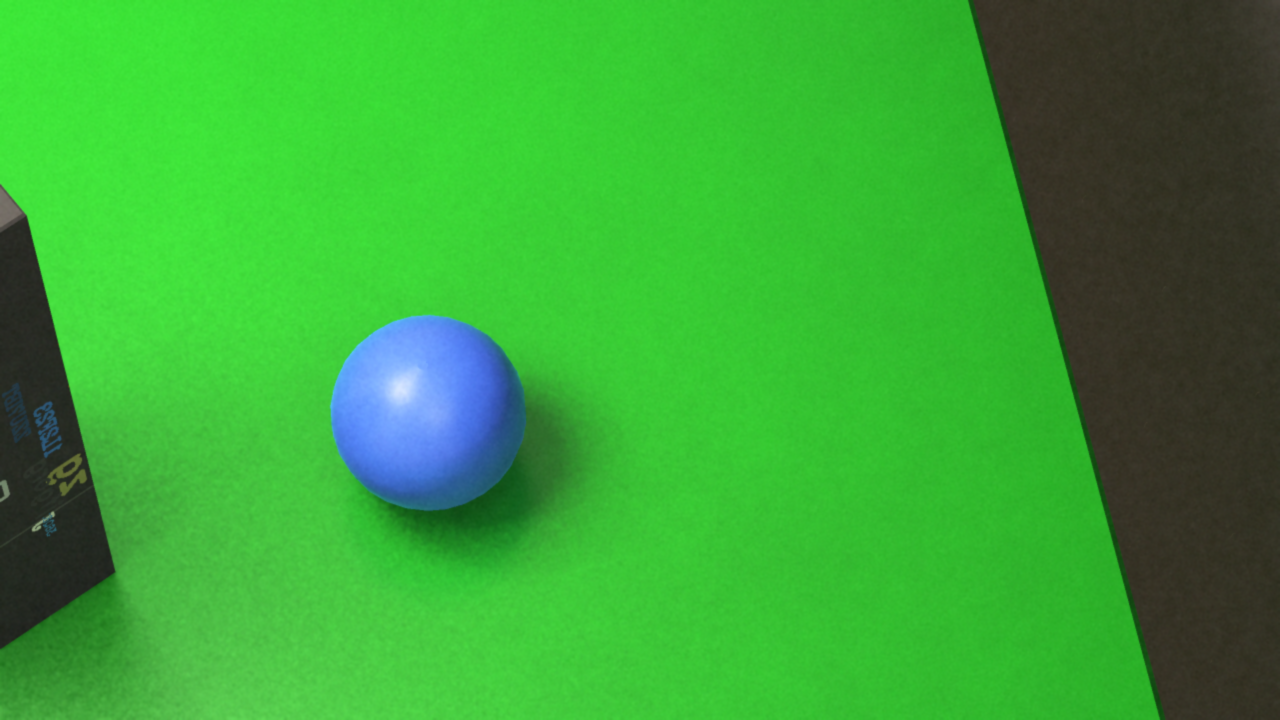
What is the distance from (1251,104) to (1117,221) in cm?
30.6

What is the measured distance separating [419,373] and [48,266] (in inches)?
5.83

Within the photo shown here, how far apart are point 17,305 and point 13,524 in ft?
0.346

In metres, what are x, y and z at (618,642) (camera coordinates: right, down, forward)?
(-0.006, 0.082, 1.470)

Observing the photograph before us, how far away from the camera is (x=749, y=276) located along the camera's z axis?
5.015 ft

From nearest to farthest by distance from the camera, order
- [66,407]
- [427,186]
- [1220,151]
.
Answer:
[66,407]
[427,186]
[1220,151]

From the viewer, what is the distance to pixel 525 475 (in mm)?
1497

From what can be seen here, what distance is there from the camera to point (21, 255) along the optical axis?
1320mm

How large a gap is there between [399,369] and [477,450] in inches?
1.27

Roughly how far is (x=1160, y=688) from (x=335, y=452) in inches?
27.62

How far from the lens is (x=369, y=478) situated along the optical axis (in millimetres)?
1462

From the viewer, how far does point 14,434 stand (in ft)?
4.547

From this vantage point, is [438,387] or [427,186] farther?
[427,186]

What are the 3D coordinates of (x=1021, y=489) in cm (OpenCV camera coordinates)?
(11.2, 3.8, 149.1)

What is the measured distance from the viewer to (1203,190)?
1.835 m

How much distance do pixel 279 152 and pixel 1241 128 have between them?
0.371 metres

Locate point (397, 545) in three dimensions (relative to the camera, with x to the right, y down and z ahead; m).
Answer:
(-0.071, 0.054, 1.487)

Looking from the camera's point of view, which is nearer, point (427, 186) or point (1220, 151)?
point (427, 186)

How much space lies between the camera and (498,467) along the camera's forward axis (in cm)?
146.4

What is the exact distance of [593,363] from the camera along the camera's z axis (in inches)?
59.65

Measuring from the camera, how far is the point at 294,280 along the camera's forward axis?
5.025 ft

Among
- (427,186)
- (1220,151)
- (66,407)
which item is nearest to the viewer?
(66,407)
